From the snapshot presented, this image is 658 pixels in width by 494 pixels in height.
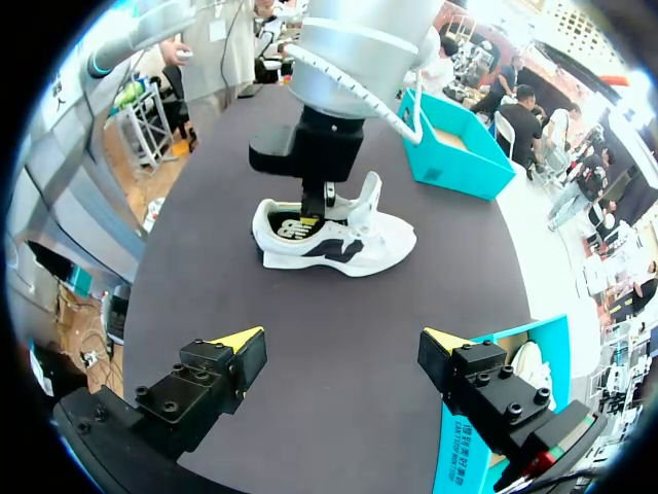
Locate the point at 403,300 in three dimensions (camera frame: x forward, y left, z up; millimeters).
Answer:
(386, -111, -87)

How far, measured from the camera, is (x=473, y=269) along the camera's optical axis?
17.45 inches

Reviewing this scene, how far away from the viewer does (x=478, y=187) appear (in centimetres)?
52.7

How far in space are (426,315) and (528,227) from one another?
678 mm

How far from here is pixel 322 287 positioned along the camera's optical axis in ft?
1.224

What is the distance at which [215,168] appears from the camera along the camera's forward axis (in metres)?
0.458

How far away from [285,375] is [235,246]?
25.0cm

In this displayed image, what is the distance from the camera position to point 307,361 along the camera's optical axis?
31.3cm

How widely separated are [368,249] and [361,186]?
0.663 ft

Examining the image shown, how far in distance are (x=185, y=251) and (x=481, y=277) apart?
655mm

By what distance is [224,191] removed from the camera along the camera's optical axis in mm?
429

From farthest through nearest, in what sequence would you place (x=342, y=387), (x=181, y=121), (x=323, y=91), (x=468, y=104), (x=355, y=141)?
(x=468, y=104) > (x=181, y=121) > (x=342, y=387) > (x=355, y=141) > (x=323, y=91)

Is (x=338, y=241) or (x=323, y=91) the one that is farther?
(x=338, y=241)

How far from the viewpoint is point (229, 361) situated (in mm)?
70

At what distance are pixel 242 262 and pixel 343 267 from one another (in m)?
0.187

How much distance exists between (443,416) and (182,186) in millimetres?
768

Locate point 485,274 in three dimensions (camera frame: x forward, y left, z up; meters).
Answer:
(0.443, -0.344, -0.051)

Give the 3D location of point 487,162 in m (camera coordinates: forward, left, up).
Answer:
(0.436, -0.374, 0.237)

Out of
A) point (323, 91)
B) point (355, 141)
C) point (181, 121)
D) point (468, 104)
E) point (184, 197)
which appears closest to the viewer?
point (323, 91)

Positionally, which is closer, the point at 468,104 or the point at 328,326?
the point at 328,326

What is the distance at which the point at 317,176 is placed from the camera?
21.6cm

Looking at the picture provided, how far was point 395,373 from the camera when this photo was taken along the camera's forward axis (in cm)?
32.3

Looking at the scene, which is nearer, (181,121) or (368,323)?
(368,323)
